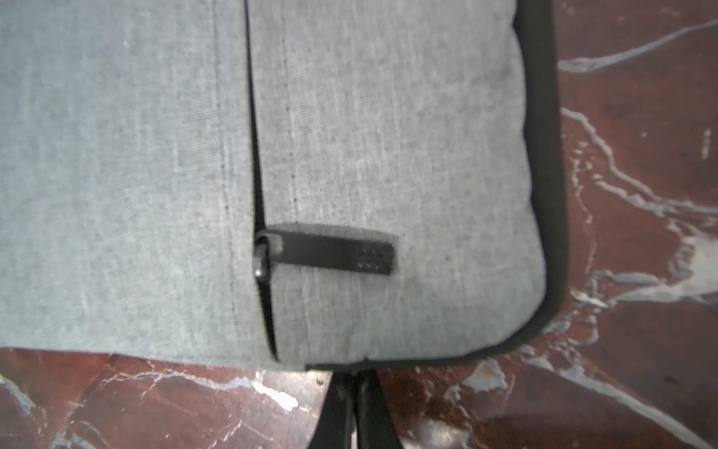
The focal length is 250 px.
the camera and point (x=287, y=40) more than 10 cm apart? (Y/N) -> N
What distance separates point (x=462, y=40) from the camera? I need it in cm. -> The z-distance from the camera to point (x=462, y=40) is 7.4 cm.
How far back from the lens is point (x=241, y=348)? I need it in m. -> The estimated depth of point (x=241, y=348) from the camera is 0.085 m.
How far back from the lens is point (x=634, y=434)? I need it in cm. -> From where the picture was taken, point (x=634, y=434) is about 7.9 cm away.
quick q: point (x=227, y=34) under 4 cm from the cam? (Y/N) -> N
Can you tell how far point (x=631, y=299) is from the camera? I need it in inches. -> Looking through the camera, point (x=631, y=299) is about 3.1 in away.
